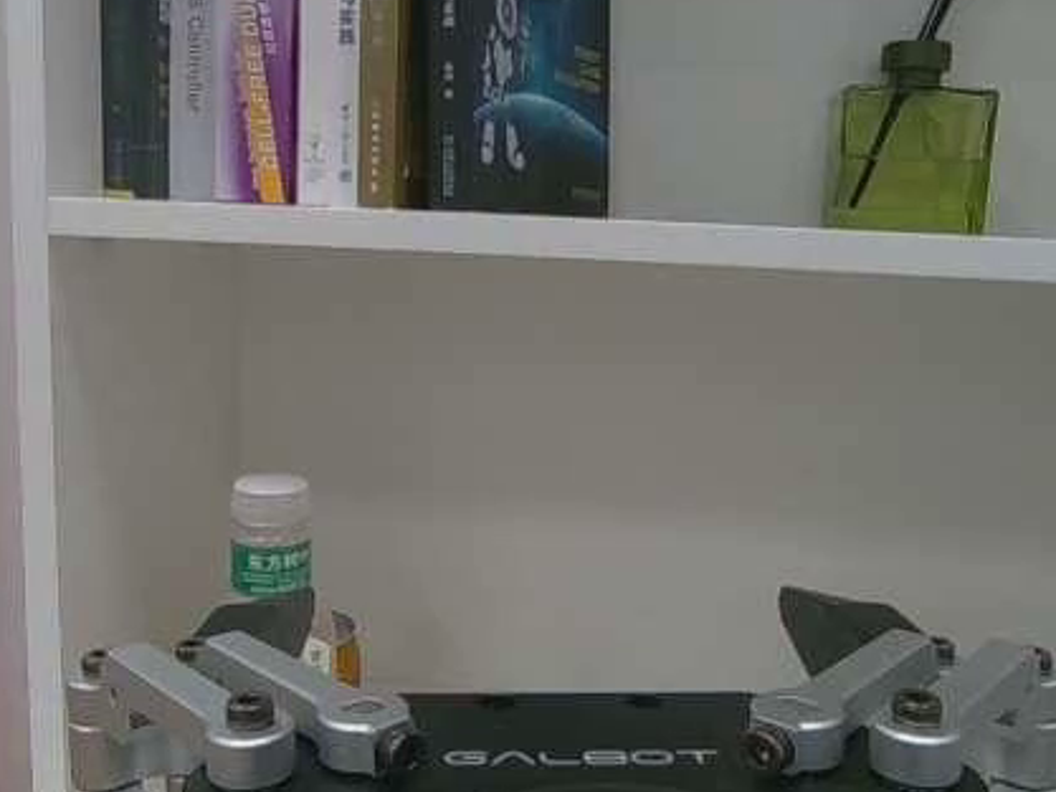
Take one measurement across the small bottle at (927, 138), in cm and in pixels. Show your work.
Actual size ≈ 8.8 cm
Endpoints: (840, 129), (993, 145)
Size in pixels = √((993 − 840)² + (145 − 129)²) = 154 px
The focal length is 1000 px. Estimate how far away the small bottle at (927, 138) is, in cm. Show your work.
Distance = focal length × actual size / size in pixels = 1000 × 8.8 / 154 = 57.1 cm
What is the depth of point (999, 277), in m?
0.38
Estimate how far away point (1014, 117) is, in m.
0.61
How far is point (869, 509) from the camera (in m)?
0.66
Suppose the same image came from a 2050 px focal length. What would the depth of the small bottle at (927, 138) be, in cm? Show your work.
Distance = focal length × actual size / size in pixels = 2050 × 8.8 / 154 = 117.1 cm
